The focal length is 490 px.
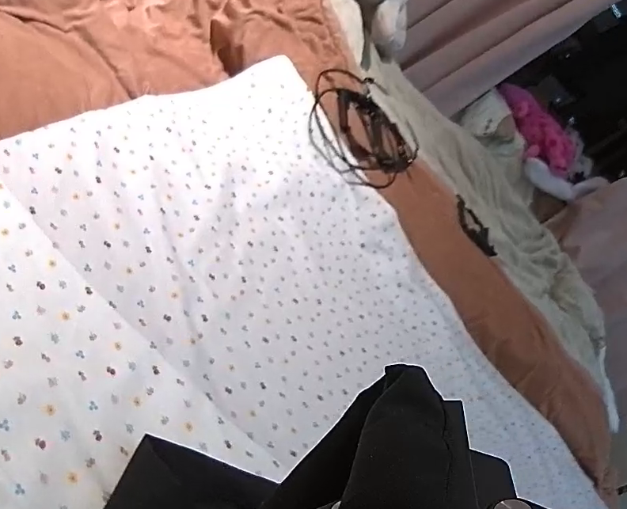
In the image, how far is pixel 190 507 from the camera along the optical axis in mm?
302

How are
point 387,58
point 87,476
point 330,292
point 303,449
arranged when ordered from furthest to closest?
1. point 387,58
2. point 330,292
3. point 303,449
4. point 87,476

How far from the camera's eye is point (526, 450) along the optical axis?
29.46 inches

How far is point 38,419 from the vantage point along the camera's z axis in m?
0.270

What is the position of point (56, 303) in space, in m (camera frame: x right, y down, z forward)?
(-0.199, 0.033, 0.333)

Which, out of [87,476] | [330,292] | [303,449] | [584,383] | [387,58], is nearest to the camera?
[87,476]

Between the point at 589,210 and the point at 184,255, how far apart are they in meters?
1.411

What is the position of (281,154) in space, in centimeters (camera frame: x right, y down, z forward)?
(-4.8, -14.1, 68.2)

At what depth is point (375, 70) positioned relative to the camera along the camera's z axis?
3.475 feet

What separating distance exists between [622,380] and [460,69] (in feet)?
4.318

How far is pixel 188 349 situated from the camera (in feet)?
1.339

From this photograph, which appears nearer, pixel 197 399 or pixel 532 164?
pixel 197 399

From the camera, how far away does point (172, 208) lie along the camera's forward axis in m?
0.489

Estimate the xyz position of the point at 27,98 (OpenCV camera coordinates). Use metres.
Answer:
(-0.289, -0.152, 0.401)

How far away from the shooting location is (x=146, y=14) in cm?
62.7

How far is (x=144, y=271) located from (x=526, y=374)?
2.330 ft

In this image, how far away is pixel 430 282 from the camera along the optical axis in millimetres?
783

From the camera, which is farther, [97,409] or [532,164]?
[532,164]

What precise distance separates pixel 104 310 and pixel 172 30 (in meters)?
0.464

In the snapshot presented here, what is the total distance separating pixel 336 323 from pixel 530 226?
2.990ft

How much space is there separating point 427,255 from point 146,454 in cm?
60.0

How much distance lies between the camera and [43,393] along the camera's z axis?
282mm

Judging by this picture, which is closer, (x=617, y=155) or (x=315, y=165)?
(x=315, y=165)
